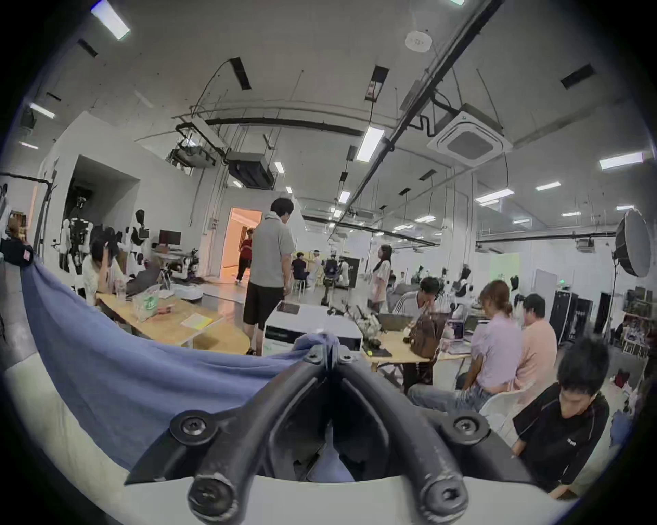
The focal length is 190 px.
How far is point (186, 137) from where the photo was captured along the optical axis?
340.0 centimetres

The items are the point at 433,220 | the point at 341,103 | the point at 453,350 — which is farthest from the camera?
the point at 433,220

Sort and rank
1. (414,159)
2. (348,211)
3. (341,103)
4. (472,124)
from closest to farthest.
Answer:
(472,124) → (341,103) → (414,159) → (348,211)

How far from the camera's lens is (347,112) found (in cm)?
310.9

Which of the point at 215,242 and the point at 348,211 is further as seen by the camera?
the point at 348,211

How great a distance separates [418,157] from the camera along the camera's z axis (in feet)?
18.148

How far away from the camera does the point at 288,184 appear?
734.3cm

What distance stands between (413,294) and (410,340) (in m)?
0.921

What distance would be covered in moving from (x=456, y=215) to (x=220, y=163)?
25.492ft

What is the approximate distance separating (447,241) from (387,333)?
5.602 m

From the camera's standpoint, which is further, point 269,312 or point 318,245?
point 318,245

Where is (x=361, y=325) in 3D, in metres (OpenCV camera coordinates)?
(0.235, 0.444, 1.326)

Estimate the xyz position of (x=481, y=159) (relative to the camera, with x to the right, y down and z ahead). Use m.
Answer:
(2.502, -1.685, 2.230)

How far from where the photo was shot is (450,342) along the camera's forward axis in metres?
1.137

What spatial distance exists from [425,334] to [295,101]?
437.8 cm

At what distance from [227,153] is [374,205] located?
6176 mm

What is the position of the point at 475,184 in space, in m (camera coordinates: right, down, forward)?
(5.225, -2.784, 5.245)

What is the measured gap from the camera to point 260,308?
175.9 cm

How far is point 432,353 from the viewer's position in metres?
1.072

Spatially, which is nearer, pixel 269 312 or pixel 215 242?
pixel 269 312

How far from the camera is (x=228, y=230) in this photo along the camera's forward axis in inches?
229.00

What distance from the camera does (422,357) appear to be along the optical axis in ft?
3.588

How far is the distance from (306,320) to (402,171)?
24.325ft
